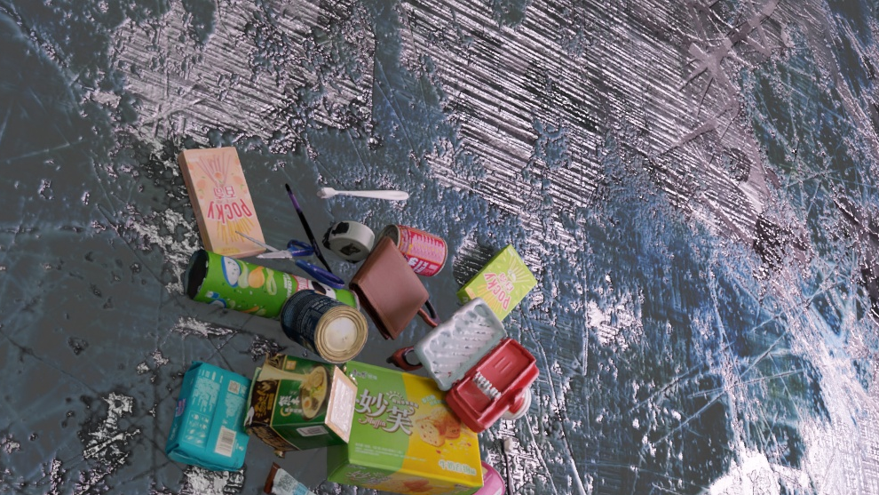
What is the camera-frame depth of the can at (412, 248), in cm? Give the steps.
Edges: (389, 225), (436, 274)
Real size across the view ≈ 10.6 cm
Size in the image = √((436 − 389)² + (274 − 225)²) = 68 px
Focal length ≈ 810 px
Distance from the camera = focal length × real size / size in the image = 810 × 10.6 / 68 = 126.3 cm
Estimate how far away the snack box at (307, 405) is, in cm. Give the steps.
Edges: (247, 405), (355, 405)
Real size across the view ≈ 13.7 cm
Size in the image = 355 − 247 = 108 px
Distance from the camera = focal length × real size / size in the image = 810 × 13.7 / 108 = 102.8 cm
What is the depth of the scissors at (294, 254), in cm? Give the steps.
Edges: (241, 236), (340, 278)
Real size across the view ≈ 14.7 cm
Size in the image = √((340 − 241)² + (278 − 236)²) = 108 px
Distance from the camera = focal length × real size / size in the image = 810 × 14.7 / 108 = 110.2 cm
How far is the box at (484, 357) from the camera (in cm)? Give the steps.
Edges: (445, 321), (519, 416)
Real size across the view ≈ 17.6 cm
Size in the image = √((519 − 445)² + (416 − 321)²) = 120 px
Distance from the camera = focal length × real size / size in the image = 810 × 17.6 / 120 = 118.8 cm
